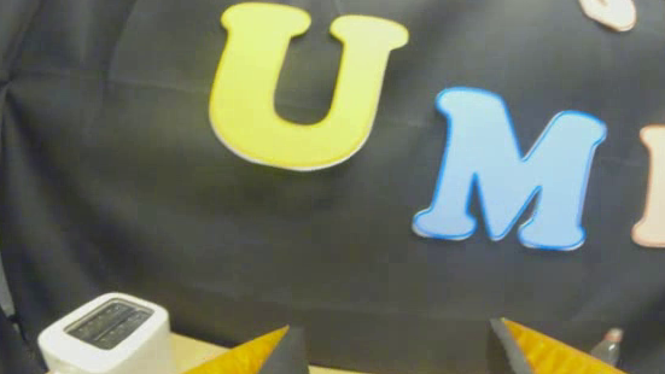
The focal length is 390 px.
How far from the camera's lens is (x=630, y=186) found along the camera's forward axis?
0.627 meters

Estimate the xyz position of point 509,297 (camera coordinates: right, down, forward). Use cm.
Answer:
(34.3, 25.6, 68.0)

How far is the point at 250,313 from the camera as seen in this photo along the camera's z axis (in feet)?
2.326

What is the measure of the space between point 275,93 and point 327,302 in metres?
0.435

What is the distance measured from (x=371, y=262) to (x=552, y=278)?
37.4 cm

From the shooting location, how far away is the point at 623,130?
60.9cm

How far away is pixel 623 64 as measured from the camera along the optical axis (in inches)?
23.10

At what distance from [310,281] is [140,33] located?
61.7 cm

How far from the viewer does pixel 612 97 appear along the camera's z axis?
1.971 feet

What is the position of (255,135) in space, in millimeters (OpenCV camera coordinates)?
(-131, -95, 634)

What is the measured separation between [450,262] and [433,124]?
11.18 inches

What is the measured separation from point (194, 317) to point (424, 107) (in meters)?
0.642

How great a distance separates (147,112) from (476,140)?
0.587 m

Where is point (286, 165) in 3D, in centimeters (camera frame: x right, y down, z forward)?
(-7.8, -3.9, 64.5)

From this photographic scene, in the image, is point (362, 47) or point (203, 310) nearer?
point (362, 47)

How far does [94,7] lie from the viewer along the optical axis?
60.8 cm

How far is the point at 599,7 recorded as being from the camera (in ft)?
1.878

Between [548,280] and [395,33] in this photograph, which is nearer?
[395,33]

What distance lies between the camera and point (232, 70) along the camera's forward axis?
616mm

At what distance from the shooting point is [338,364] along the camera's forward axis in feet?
2.398

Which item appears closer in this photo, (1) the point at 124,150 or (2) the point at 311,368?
(1) the point at 124,150
